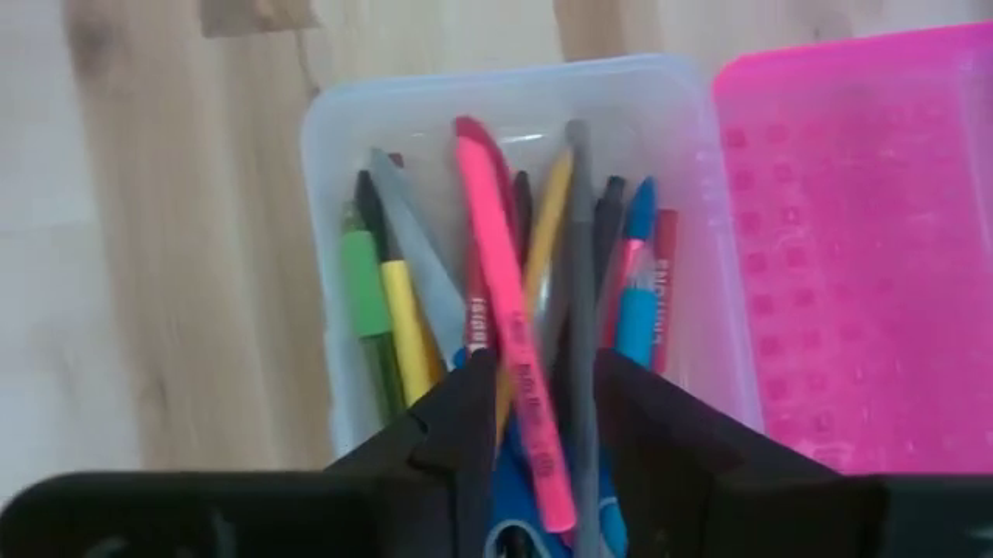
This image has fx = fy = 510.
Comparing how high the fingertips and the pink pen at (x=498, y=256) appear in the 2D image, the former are lower.
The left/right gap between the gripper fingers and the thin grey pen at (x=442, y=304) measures 3 centimetres to the left.
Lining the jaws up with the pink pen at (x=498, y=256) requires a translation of 1 centimetre to the left and 0 centimetres up.
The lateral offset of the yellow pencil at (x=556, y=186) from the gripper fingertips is 1 centimetre to the right.
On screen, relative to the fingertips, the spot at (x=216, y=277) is higher.
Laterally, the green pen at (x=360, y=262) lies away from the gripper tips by 5 centimetres to the left.
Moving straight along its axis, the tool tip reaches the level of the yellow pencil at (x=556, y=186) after 8 centimetres.
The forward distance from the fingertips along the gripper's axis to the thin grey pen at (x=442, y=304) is 6 centimetres.
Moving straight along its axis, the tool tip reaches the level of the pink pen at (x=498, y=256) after 6 centimetres.
